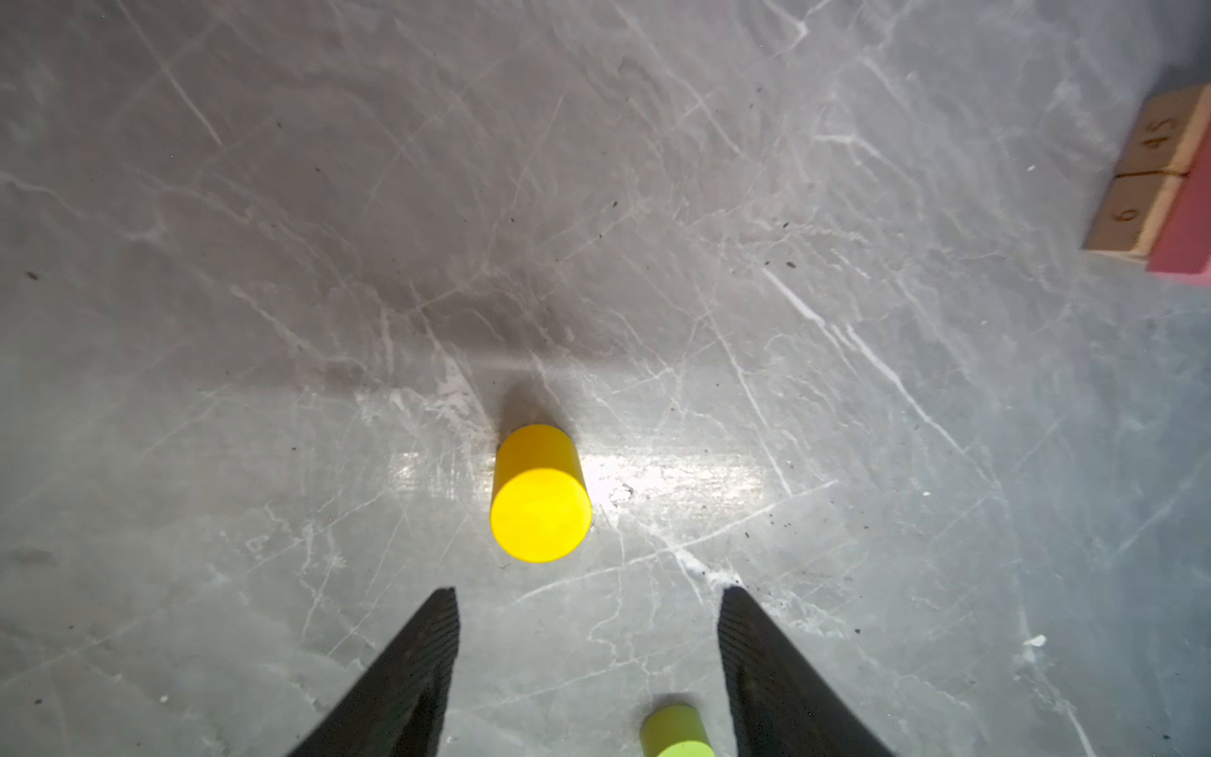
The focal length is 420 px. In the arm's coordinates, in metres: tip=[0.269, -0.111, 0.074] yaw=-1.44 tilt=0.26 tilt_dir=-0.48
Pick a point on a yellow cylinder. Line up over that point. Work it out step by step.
Yellow cylinder: at (537, 490)
Going straight down, the gripper lands at: (568, 523)
Offset right in the image ≈ -0.009 m
Offset up in the image ≈ 0.011 m
Image right, in the arm's axes = (cos(yaw), sin(yaw)) = (cos(-1.44), sin(-1.44)) = (0.130, -0.991)
Image up, in the arm's axes = (-sin(yaw), cos(yaw)) = (0.991, 0.130)
Move = offset right * image right + offset up * image up = -0.009 * (0.130, -0.991) + 0.011 * (0.991, 0.130) = (0.010, 0.010) m
New position = tip + move = (0.269, -0.111) + (0.010, 0.010) = (0.279, -0.101) m
Distance to move = sqrt(0.010^2 + 0.010^2) = 0.014 m
Already lined up (within 0.02 m)? 0.014 < 0.02, so yes
